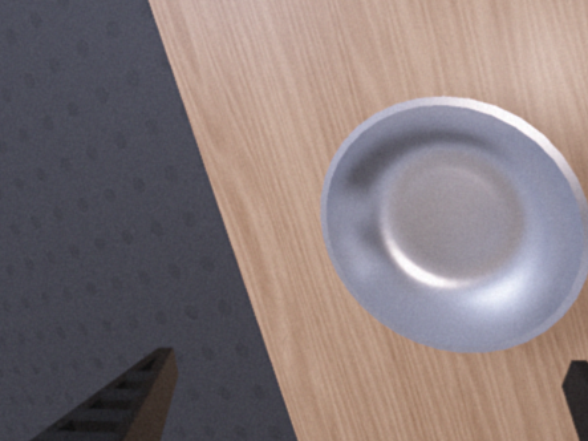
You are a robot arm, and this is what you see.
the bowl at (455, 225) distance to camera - 0.20 m
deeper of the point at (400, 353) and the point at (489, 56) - the point at (400, 353)
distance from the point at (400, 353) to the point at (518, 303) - 0.07 m
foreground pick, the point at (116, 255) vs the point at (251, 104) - the point at (251, 104)
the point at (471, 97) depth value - 0.18 m
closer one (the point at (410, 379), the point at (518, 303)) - the point at (518, 303)
